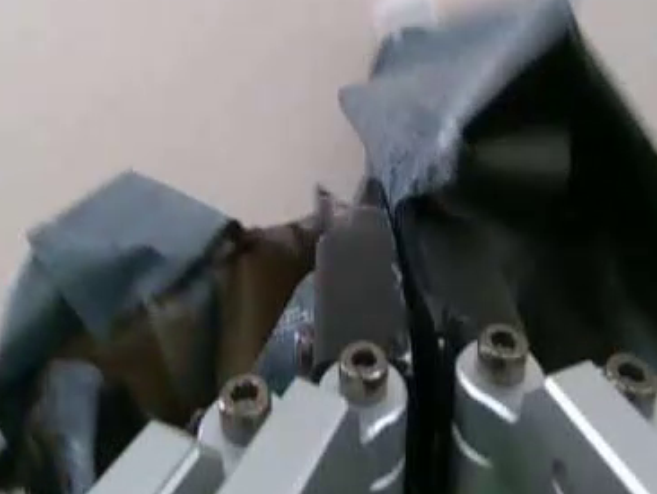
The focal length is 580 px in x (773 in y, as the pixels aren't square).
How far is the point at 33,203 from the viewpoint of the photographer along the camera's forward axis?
2.139ft

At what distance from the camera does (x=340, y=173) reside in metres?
0.516

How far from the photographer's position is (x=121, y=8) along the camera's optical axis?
56.3 centimetres

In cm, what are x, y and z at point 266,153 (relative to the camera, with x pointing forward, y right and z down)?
(53.9, -5.8, -6.6)

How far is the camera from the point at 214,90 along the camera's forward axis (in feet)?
1.790

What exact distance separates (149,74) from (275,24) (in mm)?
142

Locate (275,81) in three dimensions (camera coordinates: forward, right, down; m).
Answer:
(0.522, -0.048, -0.113)

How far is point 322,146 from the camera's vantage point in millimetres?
517

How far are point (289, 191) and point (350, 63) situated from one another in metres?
0.105

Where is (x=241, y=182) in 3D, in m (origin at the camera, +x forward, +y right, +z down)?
(0.554, -0.083, -0.047)

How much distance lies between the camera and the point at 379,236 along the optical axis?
0.125m

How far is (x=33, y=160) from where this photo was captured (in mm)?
640

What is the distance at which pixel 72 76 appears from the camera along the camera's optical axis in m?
0.599

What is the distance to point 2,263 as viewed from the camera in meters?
0.686

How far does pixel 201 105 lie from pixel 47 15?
0.194m
